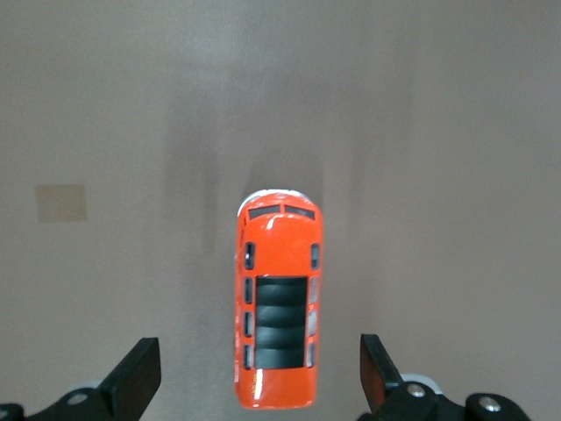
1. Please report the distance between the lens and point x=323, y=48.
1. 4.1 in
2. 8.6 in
2
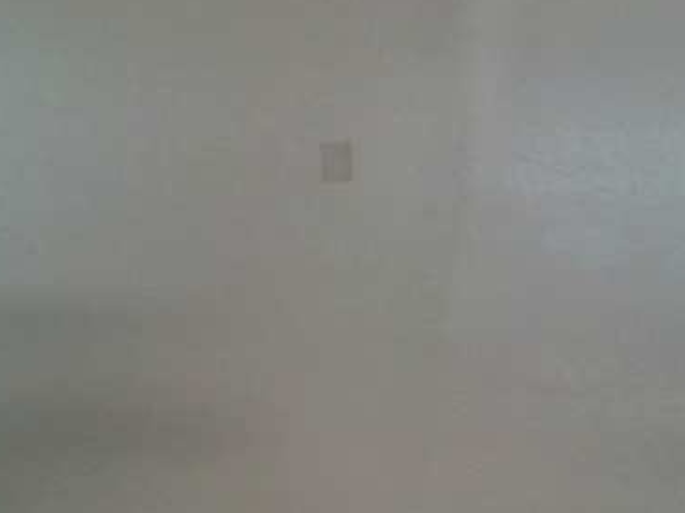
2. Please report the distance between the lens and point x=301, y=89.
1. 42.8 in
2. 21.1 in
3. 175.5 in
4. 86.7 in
2
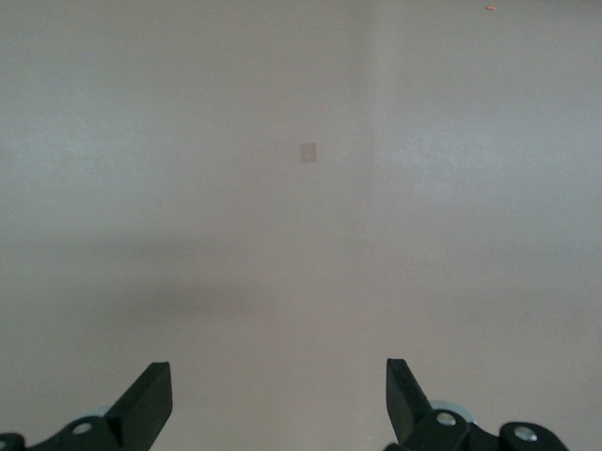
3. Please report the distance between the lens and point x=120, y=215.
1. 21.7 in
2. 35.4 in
1
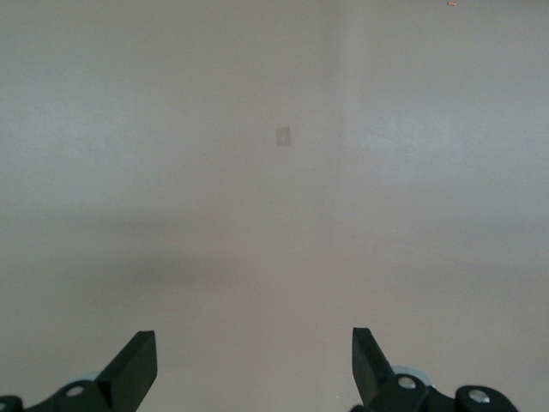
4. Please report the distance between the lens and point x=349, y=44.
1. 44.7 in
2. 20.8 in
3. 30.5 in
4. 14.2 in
2
